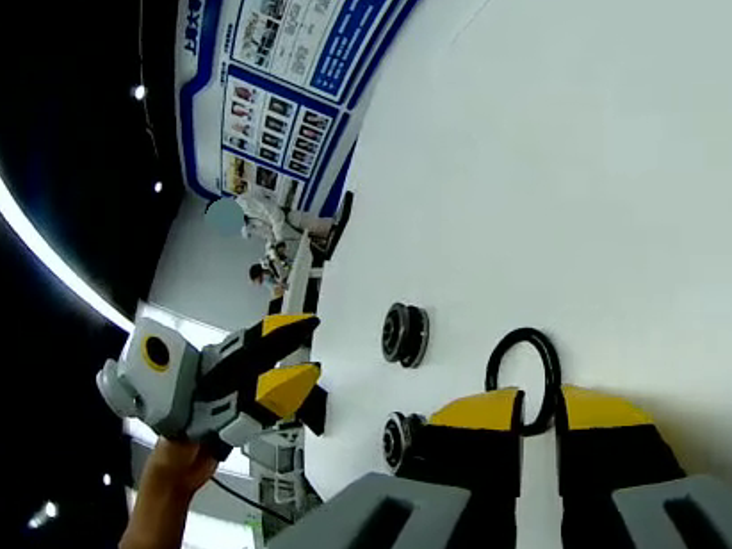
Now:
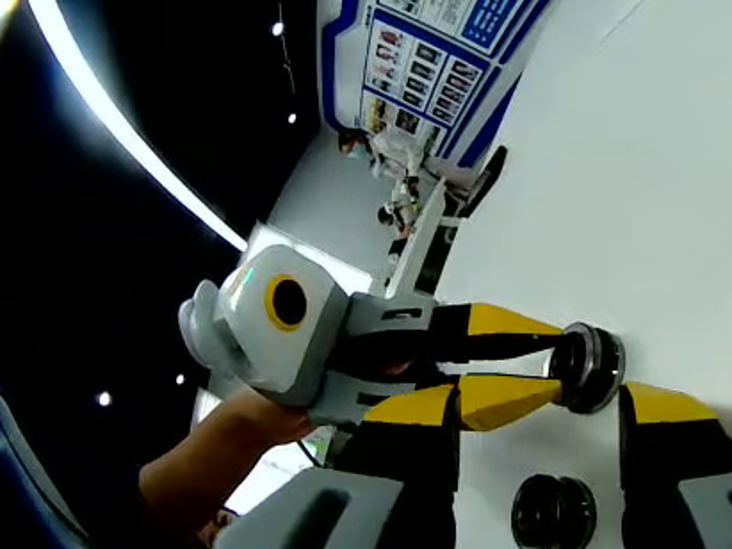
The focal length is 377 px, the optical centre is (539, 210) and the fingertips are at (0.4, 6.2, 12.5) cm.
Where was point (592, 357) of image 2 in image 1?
[403, 323]
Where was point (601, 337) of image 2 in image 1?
[409, 310]
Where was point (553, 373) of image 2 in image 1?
[383, 345]
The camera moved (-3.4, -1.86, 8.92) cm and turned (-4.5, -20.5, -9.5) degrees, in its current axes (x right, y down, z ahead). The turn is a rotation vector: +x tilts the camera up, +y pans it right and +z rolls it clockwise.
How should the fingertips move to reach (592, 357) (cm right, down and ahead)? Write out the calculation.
Match in image 1: (403, 323)
Lens distortion: small
With the camera's turn undone = (403, 323) rotated by (4.5, 20.5, 9.5) degrees = (531, 274)
Disparity in y = 274 - 357 = -83 px
Pixels from centre = 274 - 210 = 64 px
Depth = (focal length · move down - pixels from centre · move ahead) / disparity = (377 · (-1.86) - 64 · 8.92) / (-83) = (-701.22 - 570.88) / (-83) = -1272.1 / (-83) = 15.3 cm
Right of the camera ≈ 2.3 cm
Down from the camera ≈ 6.3 cm
Offset = (right, down, depth) - fingertips = (2.3, 6.3, 15.3) - (0.4, 6.2, 12.5) = (1.9, 0.1, 2.8) cm
Would closing now pinch that exact spot? no
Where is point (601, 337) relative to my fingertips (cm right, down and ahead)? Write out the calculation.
Match in image 1: (409, 310)
Lens distortion: small
With the camera's turn undone = (409, 310) rotated by (4.5, 20.5, 9.5) degrees = (538, 264)
Disparity in y = 264 - 337 = -73 px
Pixels from centre = 264 - 210 = 54 px
Depth = (focal length · move down - pixels from centre · move ahead) / disparity = (377 · (-1.86) - 54 · 8.92) / (-73) = (-701.22 - 481.68) / (-73) = -1182.9 / (-73) = 16.2 cm
Right of the camera ≈ 2.8 cm
Down from the camera ≈ 5.7 cm
Offset = (right, down, depth) - fingertips = (2.8, 5.7, 16.2) - (0.4, 6.2, 12.5) = (2.4, -0.5, 3.7) cm
Would closing now pinch that exact spot? no
